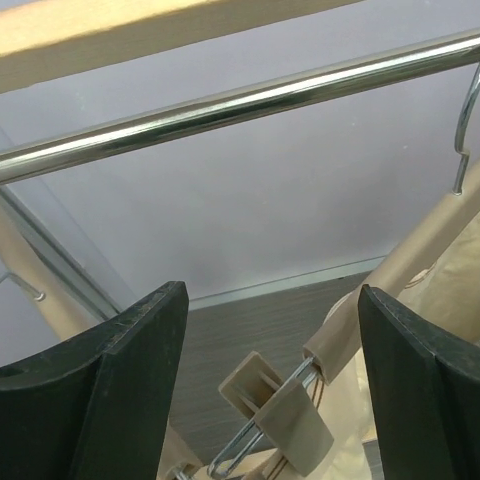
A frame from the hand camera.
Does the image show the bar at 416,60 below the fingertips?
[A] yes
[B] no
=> B
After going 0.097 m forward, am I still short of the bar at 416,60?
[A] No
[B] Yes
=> A
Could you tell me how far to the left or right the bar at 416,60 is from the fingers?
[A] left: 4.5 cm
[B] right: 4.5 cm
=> B
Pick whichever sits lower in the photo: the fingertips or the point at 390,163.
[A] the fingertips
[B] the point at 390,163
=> A
